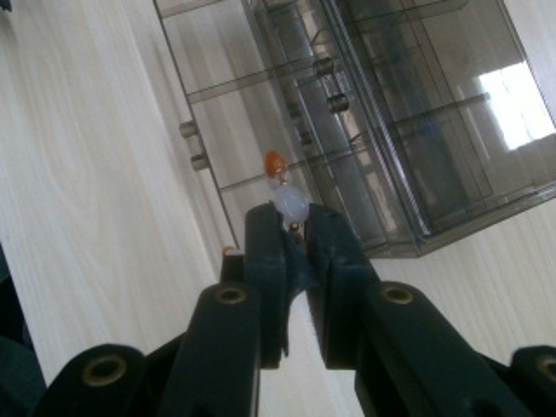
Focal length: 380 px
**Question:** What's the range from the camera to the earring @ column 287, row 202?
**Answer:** It's 9.7 cm away.

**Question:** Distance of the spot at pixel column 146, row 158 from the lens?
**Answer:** Looks like 29.6 cm.

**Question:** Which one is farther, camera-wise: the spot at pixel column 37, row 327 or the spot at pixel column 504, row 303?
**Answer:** It's the spot at pixel column 504, row 303.

